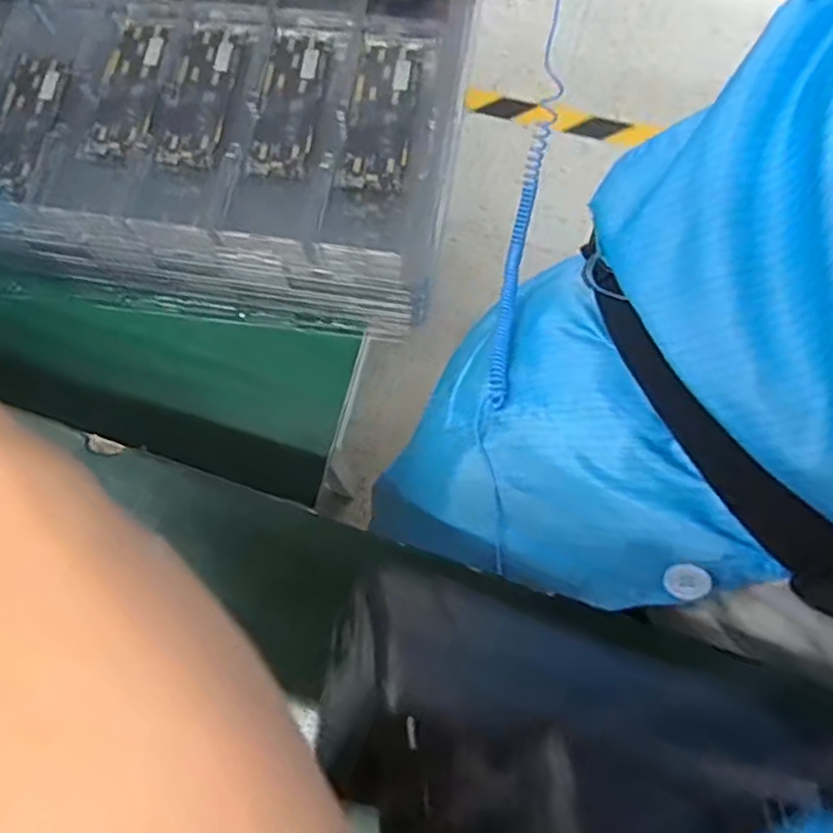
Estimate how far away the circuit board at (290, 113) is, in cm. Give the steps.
Opposite edges: (308, 31), (270, 178)
Actual span: about 11.5 cm
Apparent span = sqrt((308 - 270)^2 + (178 - 31)^2) = 152 px
Focal length: about 660 px
Distance = focal length * actual span / apparent span = 660 * 11.5 / 152 = 49.9 cm
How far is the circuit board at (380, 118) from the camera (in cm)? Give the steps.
Opposite edges: (403, 41), (361, 197)
Actual span: about 12.0 cm
Apparent span = sqrt((403 - 361)^2 + (197 - 41)^2) = 162 px
Distance = focal length * actual span / apparent span = 660 * 12.0 / 162 = 48.9 cm
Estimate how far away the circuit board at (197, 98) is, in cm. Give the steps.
Opposite edges: (223, 26), (176, 171)
Actual span: about 11.8 cm
Apparent span = sqrt((223 - 176)^2 + (171 - 26)^2) = 152 px
Distance = focal length * actual span / apparent span = 660 * 11.8 / 152 = 51.2 cm
